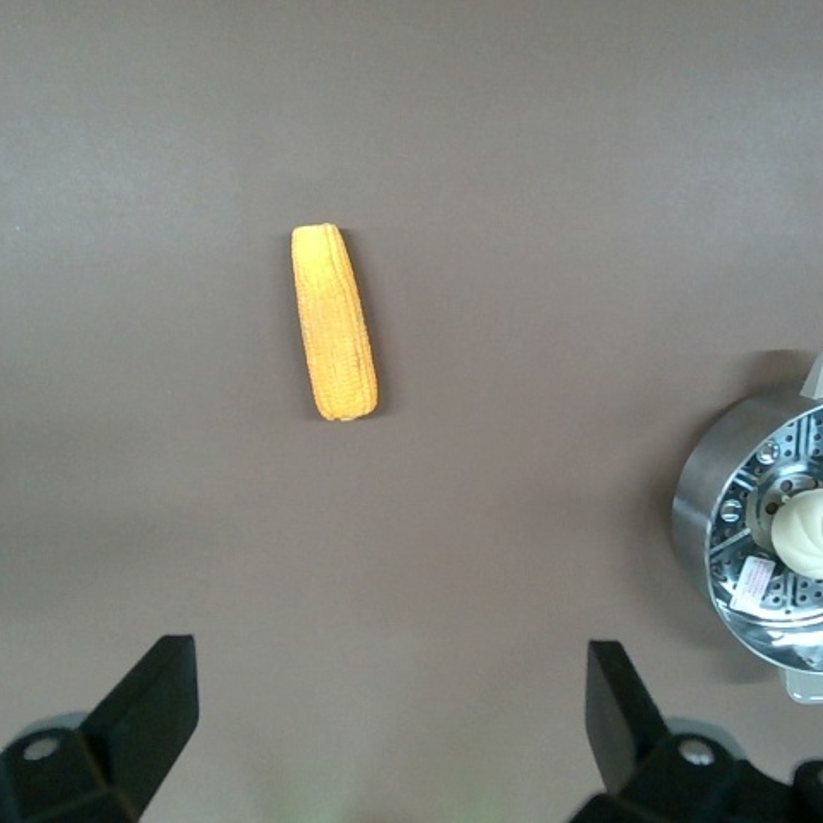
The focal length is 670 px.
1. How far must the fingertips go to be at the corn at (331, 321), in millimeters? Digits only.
373
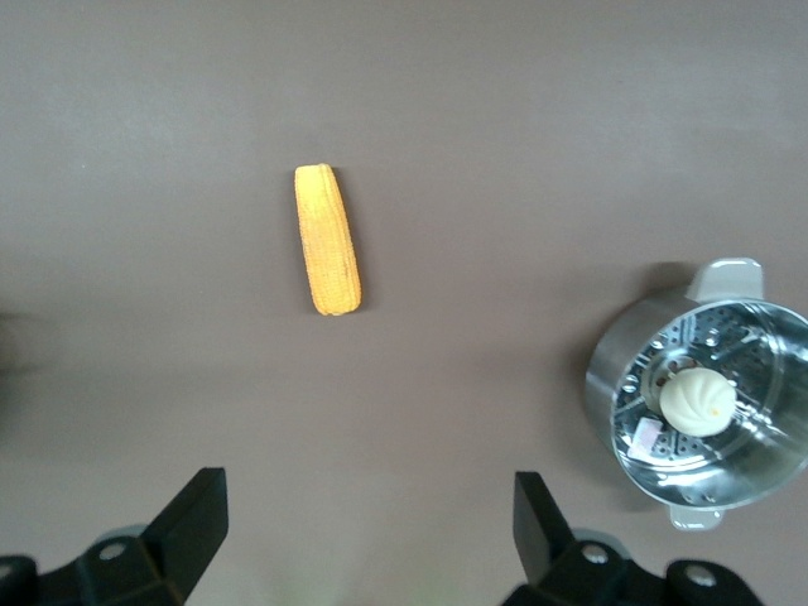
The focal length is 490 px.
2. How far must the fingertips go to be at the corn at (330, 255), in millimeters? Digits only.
346
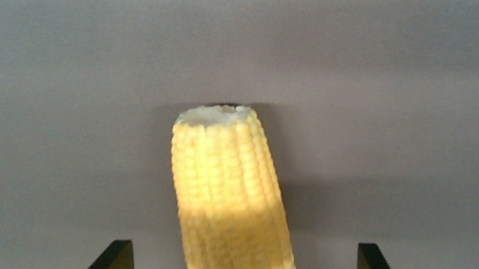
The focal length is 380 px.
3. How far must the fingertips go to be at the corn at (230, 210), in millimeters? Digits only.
26
